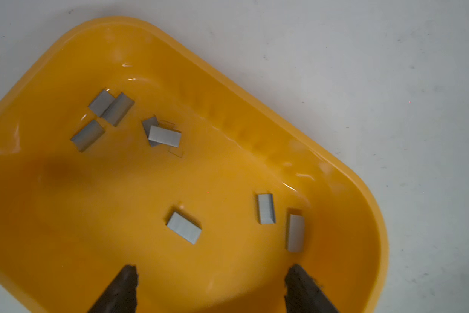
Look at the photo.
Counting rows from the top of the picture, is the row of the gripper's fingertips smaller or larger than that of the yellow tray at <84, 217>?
larger

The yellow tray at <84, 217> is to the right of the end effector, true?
no

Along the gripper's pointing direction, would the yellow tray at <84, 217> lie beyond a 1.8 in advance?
yes

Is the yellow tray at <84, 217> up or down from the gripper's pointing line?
down

